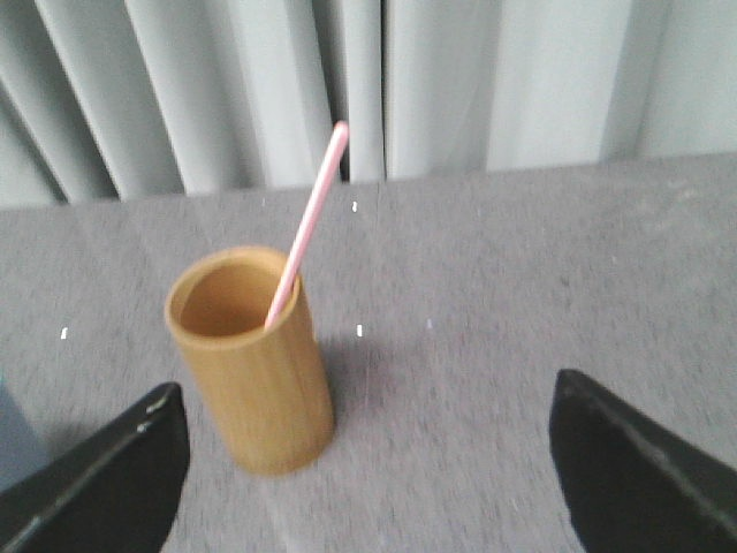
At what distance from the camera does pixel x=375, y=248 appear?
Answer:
Approximately 22.1 inches
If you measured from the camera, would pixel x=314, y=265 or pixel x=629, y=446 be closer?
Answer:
Pixel x=629, y=446
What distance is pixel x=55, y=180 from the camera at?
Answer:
Approximately 27.3 inches
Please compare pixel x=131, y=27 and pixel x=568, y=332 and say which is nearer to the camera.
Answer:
Pixel x=568, y=332
